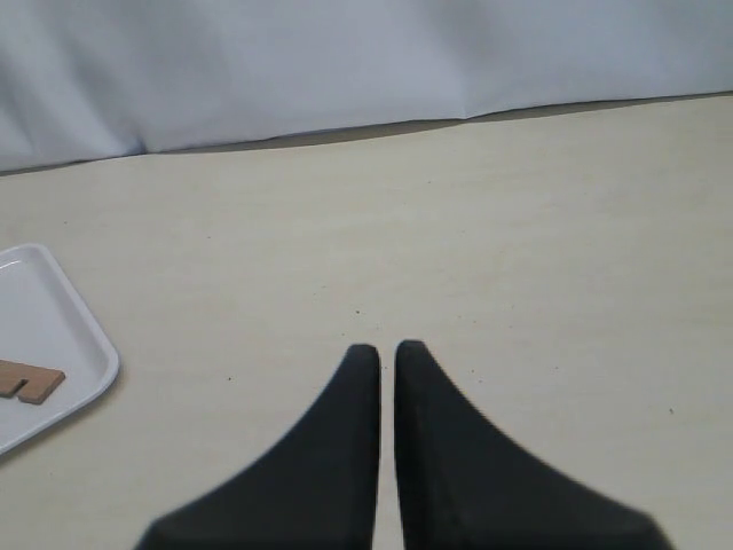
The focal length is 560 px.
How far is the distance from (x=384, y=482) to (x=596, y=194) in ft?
1.060

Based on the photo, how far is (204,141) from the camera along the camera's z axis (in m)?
0.677

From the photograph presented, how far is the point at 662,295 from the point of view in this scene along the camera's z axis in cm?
38.5

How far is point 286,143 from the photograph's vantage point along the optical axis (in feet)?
2.207

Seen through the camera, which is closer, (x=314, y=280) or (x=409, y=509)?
(x=409, y=509)

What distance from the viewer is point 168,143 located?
68.3 centimetres

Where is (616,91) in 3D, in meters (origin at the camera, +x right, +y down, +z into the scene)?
(0.278, -0.178, 0.630)

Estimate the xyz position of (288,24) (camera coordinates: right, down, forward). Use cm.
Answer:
(-8.1, -23.8, 59.3)

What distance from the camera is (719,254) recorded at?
41.0 cm

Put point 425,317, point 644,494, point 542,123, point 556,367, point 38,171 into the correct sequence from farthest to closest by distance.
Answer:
point 38,171 > point 542,123 > point 425,317 > point 556,367 > point 644,494

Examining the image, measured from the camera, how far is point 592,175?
523mm

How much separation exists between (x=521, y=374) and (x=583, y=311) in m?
0.072

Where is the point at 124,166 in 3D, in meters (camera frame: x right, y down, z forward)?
(-0.287, -0.102, 0.678)

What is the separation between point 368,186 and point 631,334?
0.938ft

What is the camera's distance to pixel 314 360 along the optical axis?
1.251ft

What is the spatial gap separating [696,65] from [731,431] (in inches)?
18.18

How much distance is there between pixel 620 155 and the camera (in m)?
0.548

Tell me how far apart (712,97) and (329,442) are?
2.281ft

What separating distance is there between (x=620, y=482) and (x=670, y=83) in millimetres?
499

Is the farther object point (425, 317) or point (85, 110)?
point (85, 110)

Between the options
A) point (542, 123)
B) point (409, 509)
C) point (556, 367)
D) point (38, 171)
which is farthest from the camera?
point (38, 171)

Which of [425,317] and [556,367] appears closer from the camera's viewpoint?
[556,367]

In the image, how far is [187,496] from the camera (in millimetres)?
311
